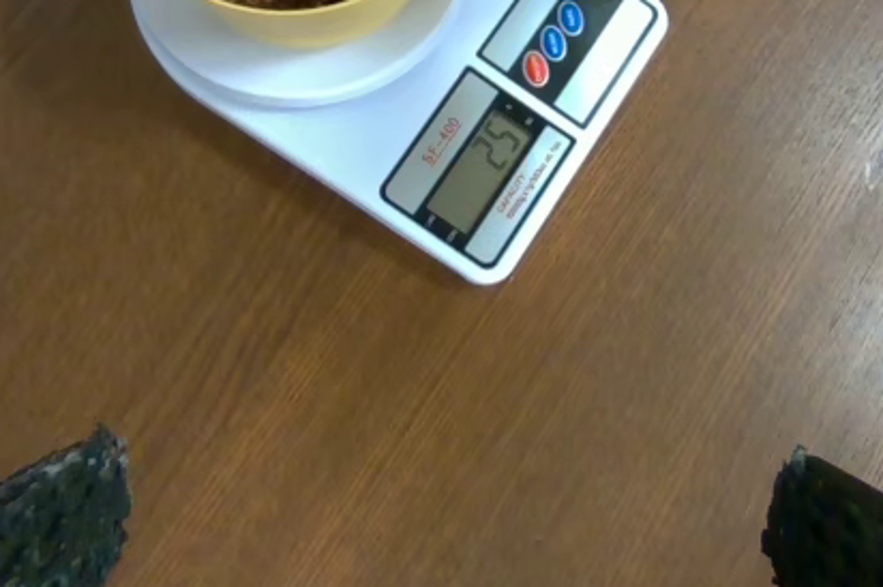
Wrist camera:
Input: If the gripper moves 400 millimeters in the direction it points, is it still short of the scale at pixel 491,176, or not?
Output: no
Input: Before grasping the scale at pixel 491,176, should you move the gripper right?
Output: yes
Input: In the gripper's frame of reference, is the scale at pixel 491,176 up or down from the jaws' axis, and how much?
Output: 30 millimeters down
